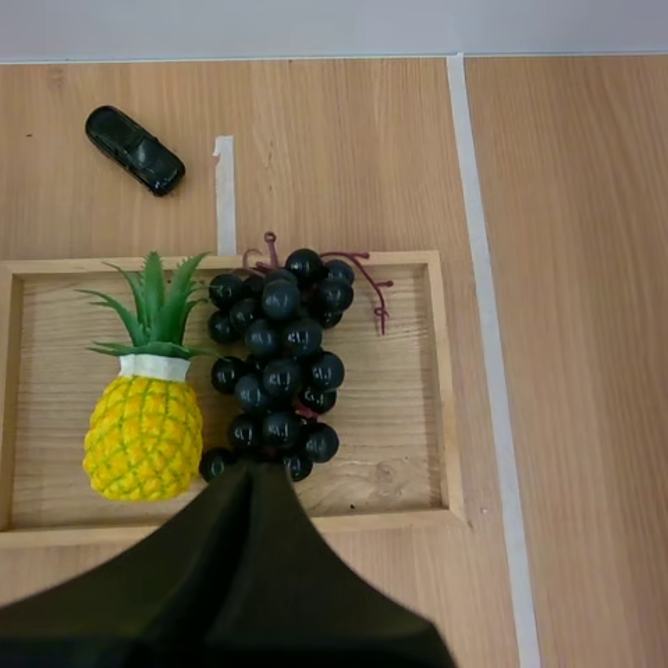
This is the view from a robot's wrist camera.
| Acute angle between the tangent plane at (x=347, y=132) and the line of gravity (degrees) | 90° |
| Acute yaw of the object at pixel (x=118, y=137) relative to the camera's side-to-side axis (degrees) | 37° |
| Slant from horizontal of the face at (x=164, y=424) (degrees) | 30° |
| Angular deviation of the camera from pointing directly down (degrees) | 12° |
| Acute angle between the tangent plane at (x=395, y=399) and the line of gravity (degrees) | 90° |
